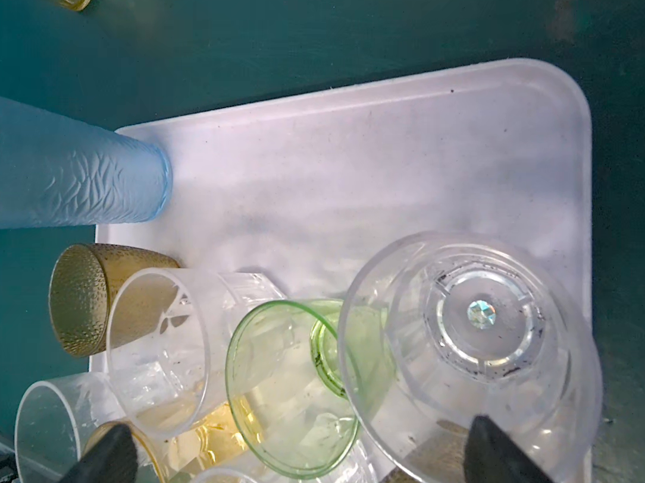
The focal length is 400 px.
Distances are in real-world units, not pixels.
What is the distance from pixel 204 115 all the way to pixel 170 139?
51 millimetres

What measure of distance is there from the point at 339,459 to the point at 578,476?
4.59 inches

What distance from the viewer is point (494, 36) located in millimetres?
219

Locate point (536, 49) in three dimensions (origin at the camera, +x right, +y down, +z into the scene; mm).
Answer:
(110, -94, 211)

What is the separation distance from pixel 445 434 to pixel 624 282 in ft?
0.349

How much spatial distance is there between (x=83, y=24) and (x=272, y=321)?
0.410 m

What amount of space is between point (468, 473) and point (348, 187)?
0.180 m

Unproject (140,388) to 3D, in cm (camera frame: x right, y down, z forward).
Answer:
(-11.1, 8.2, 23.9)

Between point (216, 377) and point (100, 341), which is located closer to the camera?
point (216, 377)

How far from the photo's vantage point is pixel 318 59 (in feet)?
0.888

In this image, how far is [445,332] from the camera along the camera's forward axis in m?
0.227

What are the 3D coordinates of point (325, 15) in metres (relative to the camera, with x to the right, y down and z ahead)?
(0.001, -0.146, 0.267)

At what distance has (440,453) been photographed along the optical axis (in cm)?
16.1

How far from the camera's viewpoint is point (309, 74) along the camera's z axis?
274 mm

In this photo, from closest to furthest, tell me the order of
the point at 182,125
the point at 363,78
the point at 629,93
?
the point at 629,93 → the point at 363,78 → the point at 182,125

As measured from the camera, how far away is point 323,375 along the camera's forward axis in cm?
26.1

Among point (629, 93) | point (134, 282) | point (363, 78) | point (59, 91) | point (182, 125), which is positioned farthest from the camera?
point (59, 91)

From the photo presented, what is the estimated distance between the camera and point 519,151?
213 mm

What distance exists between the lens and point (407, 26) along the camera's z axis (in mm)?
242

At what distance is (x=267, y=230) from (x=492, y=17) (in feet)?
0.602

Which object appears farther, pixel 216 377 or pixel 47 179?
pixel 47 179

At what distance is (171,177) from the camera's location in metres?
0.335

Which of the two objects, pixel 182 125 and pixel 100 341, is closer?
pixel 100 341
